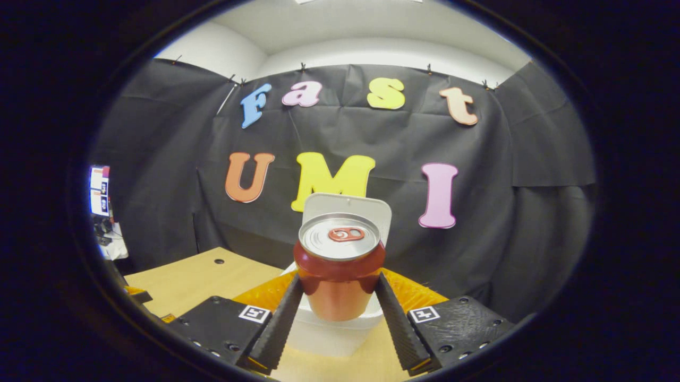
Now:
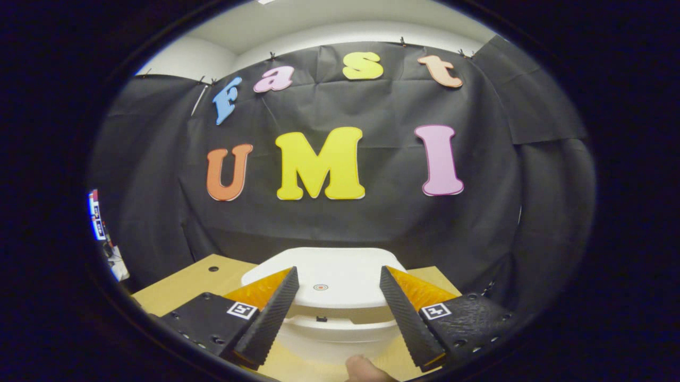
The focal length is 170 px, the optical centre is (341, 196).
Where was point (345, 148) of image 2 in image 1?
[358, 175]
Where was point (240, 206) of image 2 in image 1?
[254, 208]
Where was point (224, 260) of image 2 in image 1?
[230, 255]
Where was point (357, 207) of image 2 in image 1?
hidden
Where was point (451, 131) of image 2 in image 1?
[455, 171]
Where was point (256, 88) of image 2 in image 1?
[284, 100]
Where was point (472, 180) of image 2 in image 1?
[466, 216]
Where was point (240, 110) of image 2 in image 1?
[267, 118]
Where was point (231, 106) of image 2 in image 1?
[259, 113]
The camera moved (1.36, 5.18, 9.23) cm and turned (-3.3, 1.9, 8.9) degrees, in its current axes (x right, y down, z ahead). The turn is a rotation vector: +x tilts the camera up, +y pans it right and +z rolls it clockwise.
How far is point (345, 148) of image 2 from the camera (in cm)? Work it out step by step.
In image 1: (358, 175)
Lens distortion: too large to triangulate
Estimated depth ~ 61.4 cm
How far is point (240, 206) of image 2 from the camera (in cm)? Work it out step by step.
In image 1: (254, 208)
Lens distortion: too large to triangulate
Estimated depth ~ 66.8 cm
